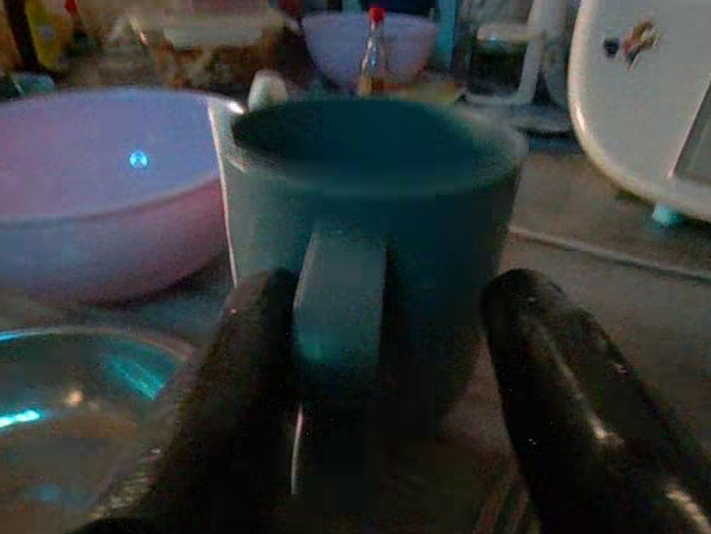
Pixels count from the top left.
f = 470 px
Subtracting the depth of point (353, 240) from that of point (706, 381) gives 9.7 cm.
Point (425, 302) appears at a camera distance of 9.4 cm.
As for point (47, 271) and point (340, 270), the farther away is point (47, 271).
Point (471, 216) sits 9.0 cm from the camera.
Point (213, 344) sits 7.1 cm from the camera.
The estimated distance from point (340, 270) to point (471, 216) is 2.9 cm.
